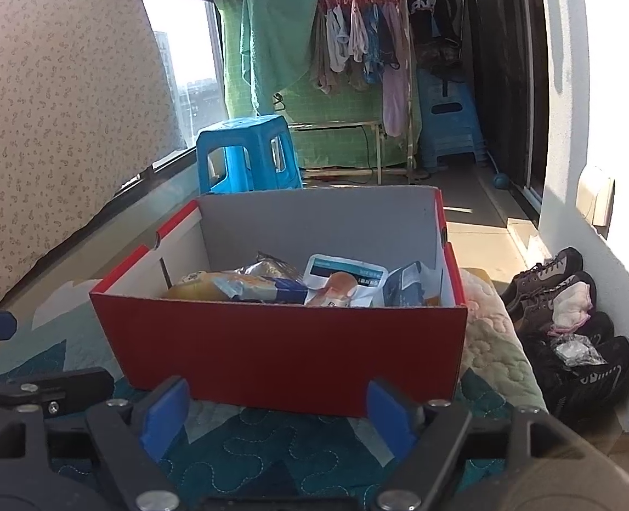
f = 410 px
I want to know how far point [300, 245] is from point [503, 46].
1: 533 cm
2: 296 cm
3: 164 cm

3

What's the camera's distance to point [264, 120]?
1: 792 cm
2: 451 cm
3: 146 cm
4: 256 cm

3

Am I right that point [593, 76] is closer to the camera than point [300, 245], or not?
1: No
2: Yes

1

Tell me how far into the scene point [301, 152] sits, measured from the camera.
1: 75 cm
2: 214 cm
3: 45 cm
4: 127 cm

2

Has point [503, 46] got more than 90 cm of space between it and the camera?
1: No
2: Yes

2

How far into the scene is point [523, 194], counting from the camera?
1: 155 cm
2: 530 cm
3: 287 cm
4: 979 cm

1

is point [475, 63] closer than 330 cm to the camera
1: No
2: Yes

2

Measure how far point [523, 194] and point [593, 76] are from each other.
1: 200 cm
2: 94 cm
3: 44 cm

2

